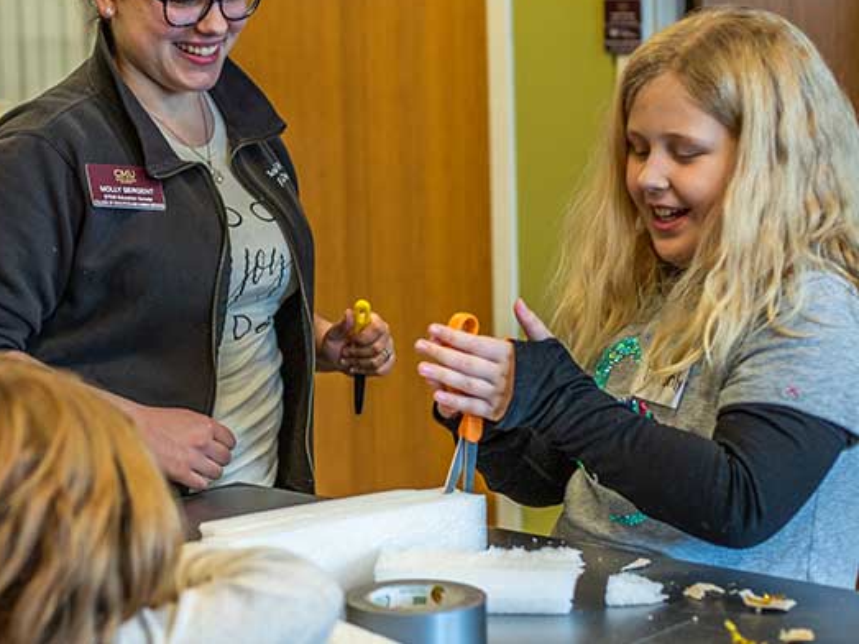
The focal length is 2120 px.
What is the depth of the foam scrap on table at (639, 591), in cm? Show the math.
Opposite edges: (604, 596), (667, 596)
True size ≈ 4.8 cm
Apparent size = 667 − 604 = 63 px
Depth = focal length × true size ÷ apparent size = 2120 × 4.8 ÷ 63 = 161.5 cm
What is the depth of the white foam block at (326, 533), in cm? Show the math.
Opposite edges: (202, 542), (485, 500)
True size ≈ 22.6 cm
Apparent size = √((485 − 202)² + (542 − 500)²) = 286 px
Depth = focal length × true size ÷ apparent size = 2120 × 22.6 ÷ 286 = 167.5 cm
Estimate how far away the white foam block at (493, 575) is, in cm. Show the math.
Opposite edges: (373, 572), (583, 572)
True size ≈ 16.1 cm
Apparent size = 583 − 373 = 210 px
Depth = focal length × true size ÷ apparent size = 2120 × 16.1 ÷ 210 = 162.5 cm
